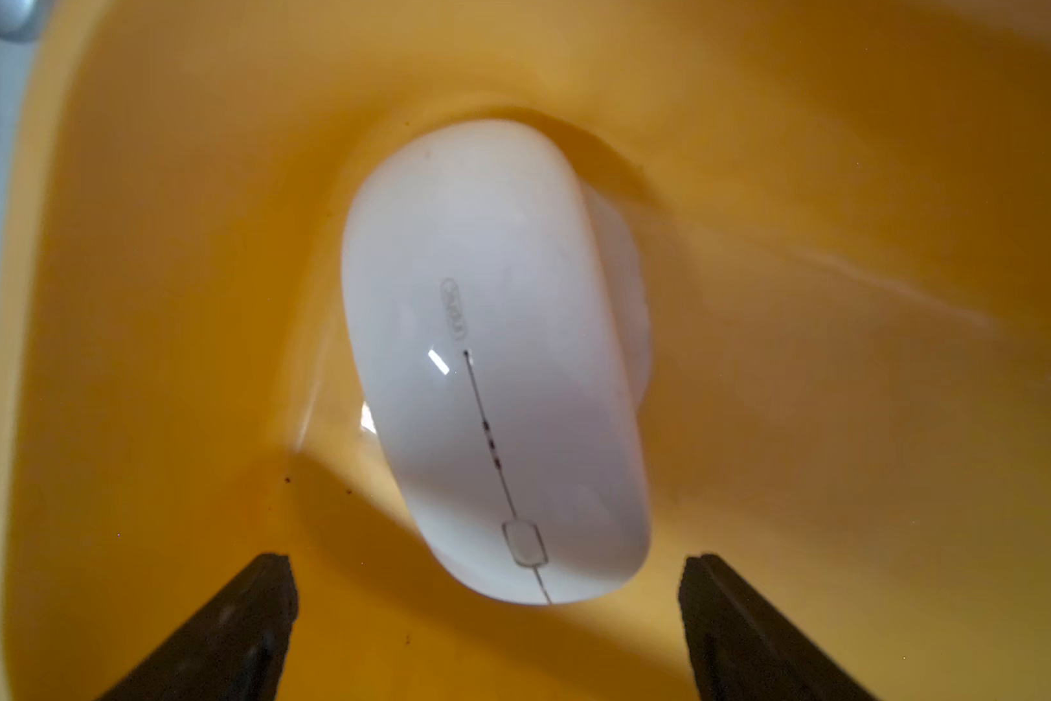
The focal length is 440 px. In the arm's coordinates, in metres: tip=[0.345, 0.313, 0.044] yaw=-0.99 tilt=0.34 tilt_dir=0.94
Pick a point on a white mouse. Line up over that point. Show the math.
White mouse: at (487, 354)
Going straight down, the gripper lands at: (500, 566)
Gap right in the picture ≈ -0.002 m
Gap up in the picture ≈ 0.047 m
Picture right, in the arm's axes = (cos(yaw), sin(yaw)) = (cos(-0.99), sin(-0.99)) = (0.549, -0.836)
Picture up, in the arm's axes = (-sin(yaw), cos(yaw)) = (0.836, 0.549)
Move = gap right · picture right + gap up · picture up = -0.002 · (0.549, -0.836) + 0.047 · (0.836, 0.549) = (0.038, 0.027) m
New position = tip + move = (0.345, 0.313) + (0.038, 0.027) = (0.383, 0.340) m
Distance to move = √(0.038² + 0.027²) = 0.047 m
Lined up to begin with (within 0.02 m)? 0.047 ≥ 0.02, so no
